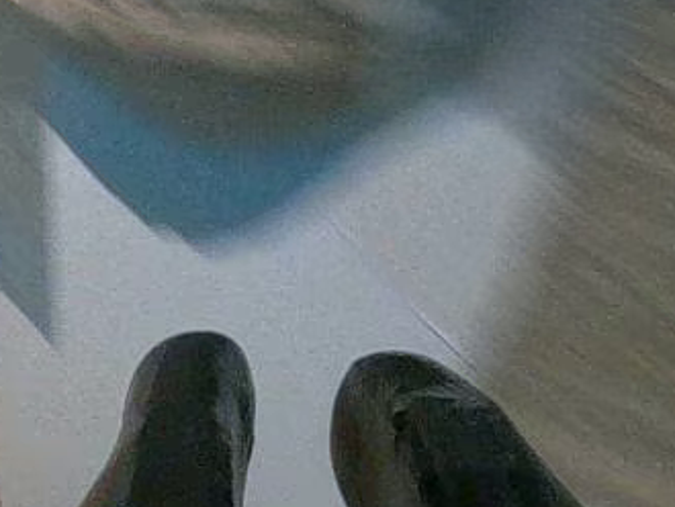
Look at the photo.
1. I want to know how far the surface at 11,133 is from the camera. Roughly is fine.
Roughly 23 cm.
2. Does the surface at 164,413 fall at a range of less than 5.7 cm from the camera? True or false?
False.
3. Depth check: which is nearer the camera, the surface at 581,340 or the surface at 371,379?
The surface at 371,379.
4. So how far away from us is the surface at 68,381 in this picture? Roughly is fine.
Roughly 30 cm.
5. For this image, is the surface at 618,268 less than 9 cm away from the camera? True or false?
False.
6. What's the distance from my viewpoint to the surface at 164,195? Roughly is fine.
Roughly 22 cm.
